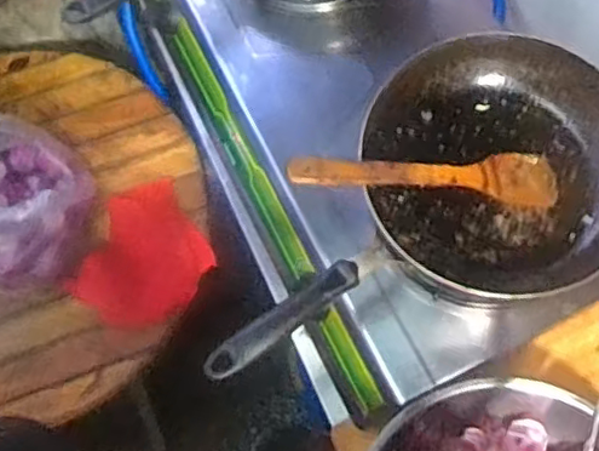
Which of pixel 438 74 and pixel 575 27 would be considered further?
pixel 575 27

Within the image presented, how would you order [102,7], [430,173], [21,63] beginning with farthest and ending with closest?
[21,63]
[102,7]
[430,173]

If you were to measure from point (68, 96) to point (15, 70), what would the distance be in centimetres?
10.1

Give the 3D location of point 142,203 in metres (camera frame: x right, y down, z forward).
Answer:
(-0.225, -0.032, 1.034)

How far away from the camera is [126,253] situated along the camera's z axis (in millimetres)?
1002

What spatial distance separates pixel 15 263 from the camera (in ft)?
3.07

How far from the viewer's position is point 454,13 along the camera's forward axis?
0.89 metres

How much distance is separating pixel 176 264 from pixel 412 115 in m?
0.40

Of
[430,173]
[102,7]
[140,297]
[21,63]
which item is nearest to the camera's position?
[430,173]

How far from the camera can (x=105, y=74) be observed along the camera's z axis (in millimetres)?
1135

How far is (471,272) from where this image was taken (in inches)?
28.73

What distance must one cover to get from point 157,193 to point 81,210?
0.11m

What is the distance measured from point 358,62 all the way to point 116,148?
398 mm

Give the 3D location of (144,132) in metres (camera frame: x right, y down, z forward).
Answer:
(-0.235, -0.141, 1.096)

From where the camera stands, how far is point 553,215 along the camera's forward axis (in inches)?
29.68

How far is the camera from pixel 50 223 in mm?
948

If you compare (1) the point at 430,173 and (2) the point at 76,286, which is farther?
(2) the point at 76,286

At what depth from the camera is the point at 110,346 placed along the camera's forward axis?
0.98 metres

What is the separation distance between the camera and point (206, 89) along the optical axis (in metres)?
0.91

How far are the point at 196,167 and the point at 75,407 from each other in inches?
14.67

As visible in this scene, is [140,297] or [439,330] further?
[140,297]

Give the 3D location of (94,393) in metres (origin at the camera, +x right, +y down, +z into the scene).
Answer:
(-0.273, 0.224, 0.976)

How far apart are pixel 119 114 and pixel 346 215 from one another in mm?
484
